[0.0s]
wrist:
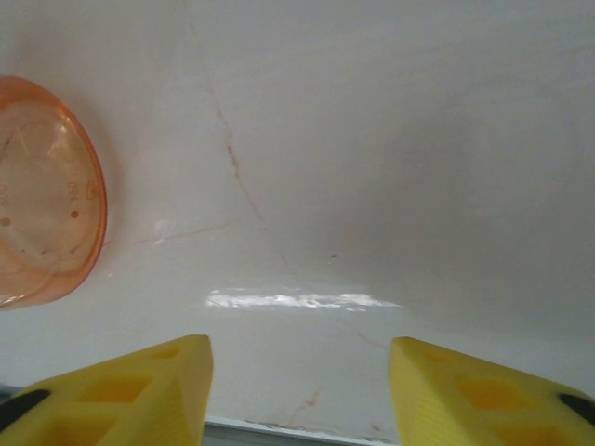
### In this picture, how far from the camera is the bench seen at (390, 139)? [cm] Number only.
12.4

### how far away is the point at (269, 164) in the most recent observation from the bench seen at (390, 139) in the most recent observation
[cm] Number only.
4.5

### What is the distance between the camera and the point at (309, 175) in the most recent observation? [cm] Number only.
13.5

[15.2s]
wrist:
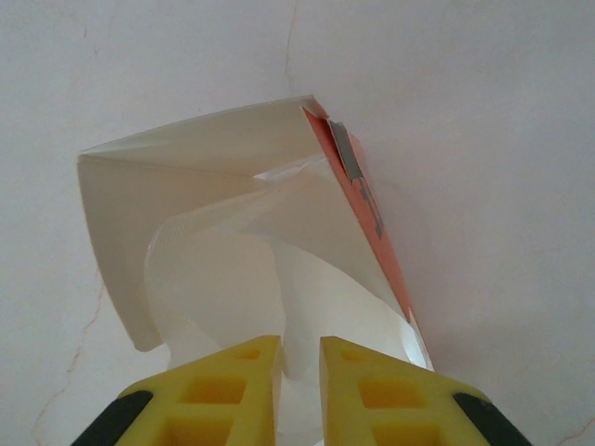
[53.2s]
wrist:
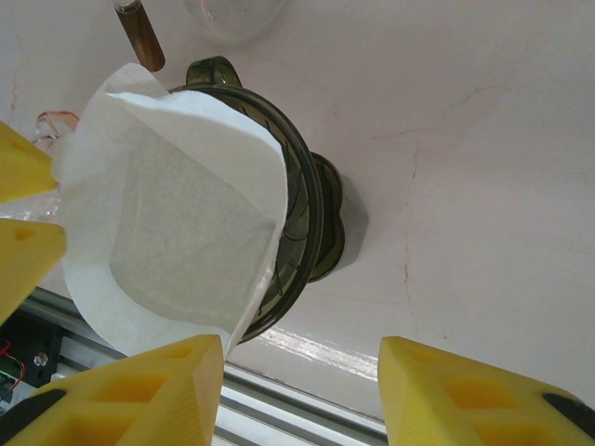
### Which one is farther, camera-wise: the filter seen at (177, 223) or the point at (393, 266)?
point at (393, 266)

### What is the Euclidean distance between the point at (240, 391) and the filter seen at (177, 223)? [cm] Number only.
21.9

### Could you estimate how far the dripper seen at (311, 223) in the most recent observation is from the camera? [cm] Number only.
13.0

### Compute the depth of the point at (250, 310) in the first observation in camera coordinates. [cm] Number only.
15.4

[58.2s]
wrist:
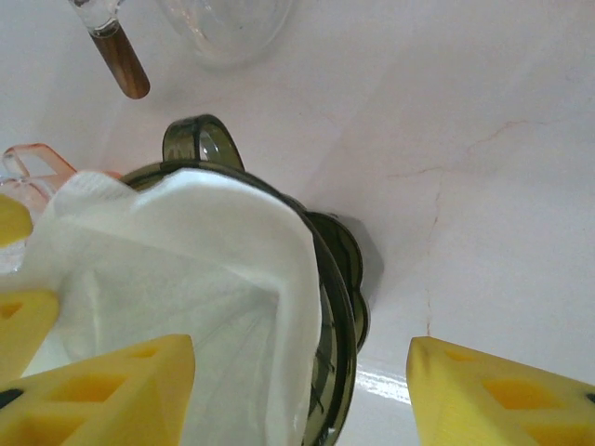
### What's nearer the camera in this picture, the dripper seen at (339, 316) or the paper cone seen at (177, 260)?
dripper

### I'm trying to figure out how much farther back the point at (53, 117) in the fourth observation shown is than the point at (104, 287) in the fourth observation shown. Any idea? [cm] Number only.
23.3

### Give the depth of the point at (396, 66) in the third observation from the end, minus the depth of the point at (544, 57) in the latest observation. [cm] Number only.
-4.1

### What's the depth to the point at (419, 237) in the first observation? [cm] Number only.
12.7

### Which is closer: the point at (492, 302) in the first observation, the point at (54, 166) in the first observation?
point at (492, 302) in the first observation

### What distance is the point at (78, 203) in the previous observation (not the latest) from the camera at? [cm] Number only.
14.8

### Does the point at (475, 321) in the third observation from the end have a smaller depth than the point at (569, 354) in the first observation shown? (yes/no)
no

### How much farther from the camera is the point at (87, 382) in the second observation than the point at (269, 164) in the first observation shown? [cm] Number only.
7.8

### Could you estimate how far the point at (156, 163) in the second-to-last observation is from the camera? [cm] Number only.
15.8

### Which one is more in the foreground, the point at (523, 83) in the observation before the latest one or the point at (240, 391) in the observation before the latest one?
point at (523, 83) in the observation before the latest one

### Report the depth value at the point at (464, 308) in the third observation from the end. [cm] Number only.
18.9

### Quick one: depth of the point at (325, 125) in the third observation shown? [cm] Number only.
30.6

